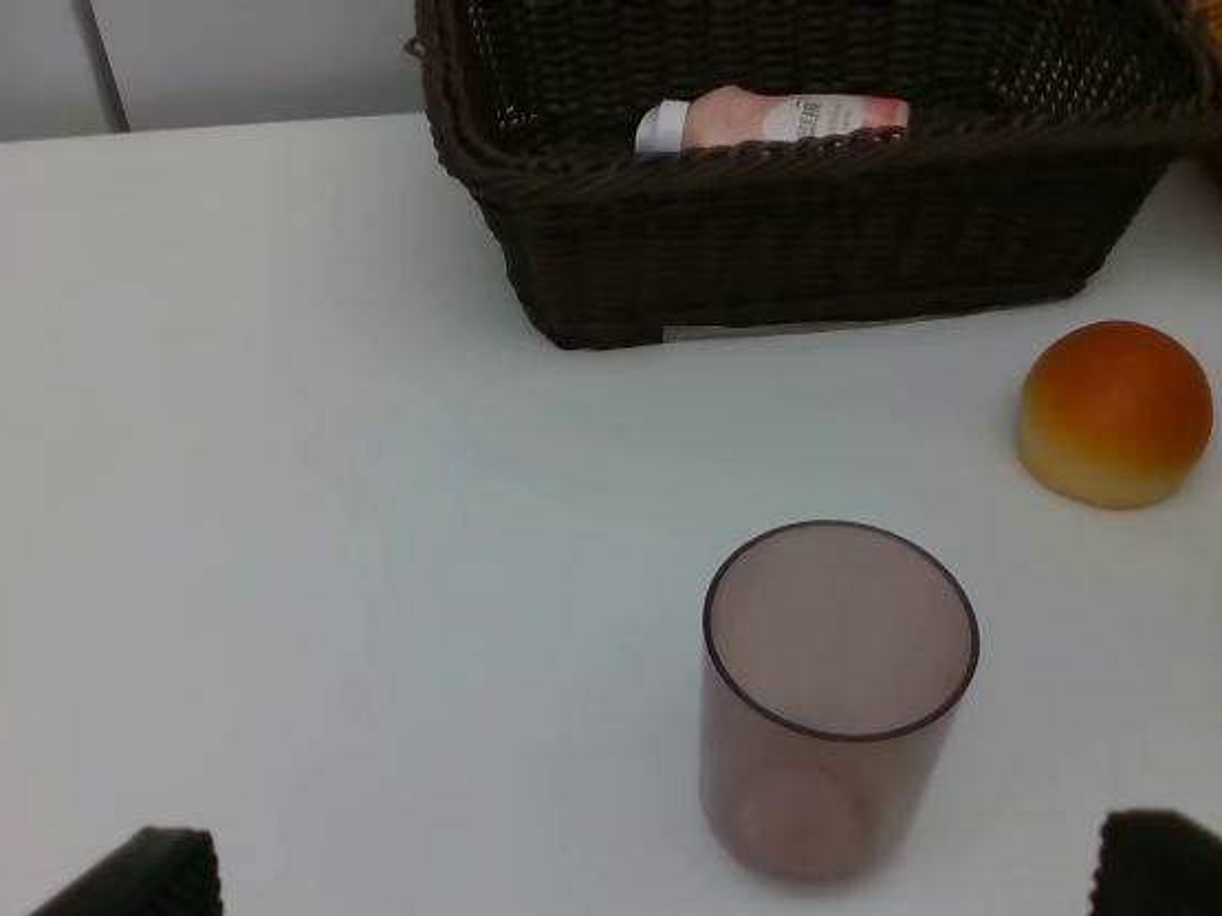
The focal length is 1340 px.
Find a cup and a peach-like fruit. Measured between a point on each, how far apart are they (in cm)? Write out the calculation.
Cup: at (837, 696), depth ≈ 39.5 cm
Peach-like fruit: at (1117, 412), depth ≈ 45.7 cm
Gap in the image plane ≈ 13.7 cm
Depth gap = 45.7 - 39.5 = 6.2 cm
Distance = sqrt(gap in the image plane^2 + depth gap^2) = sqrt(13.7^2 + 6.2^2) = 15.0 cm
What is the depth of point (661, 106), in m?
0.59
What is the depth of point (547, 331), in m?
0.53
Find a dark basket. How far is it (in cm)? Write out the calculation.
Pixel: (828, 219)
Edges: (450, 175), (1163, 175)
Size in pixels = 1163 - 450 = 713 px
True size ≈ 25.4 cm
Depth = focal length * true size / size in pixels = 1340 * 25.4 / 713 = 47.7 cm
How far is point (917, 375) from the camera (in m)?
0.53
